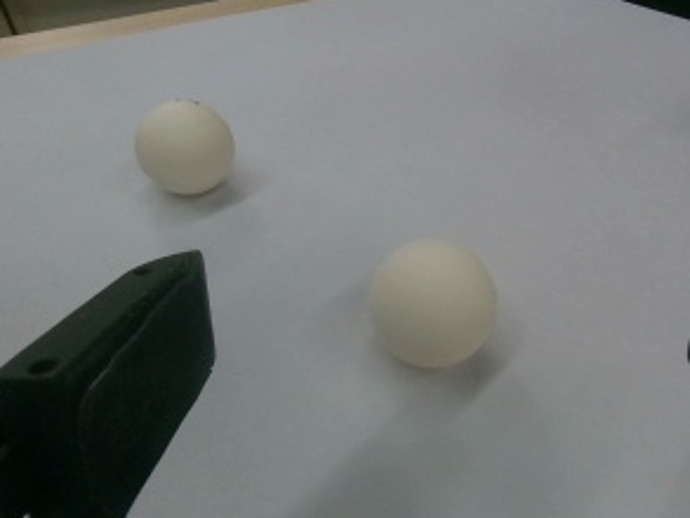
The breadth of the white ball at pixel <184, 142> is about 1.5 inches.
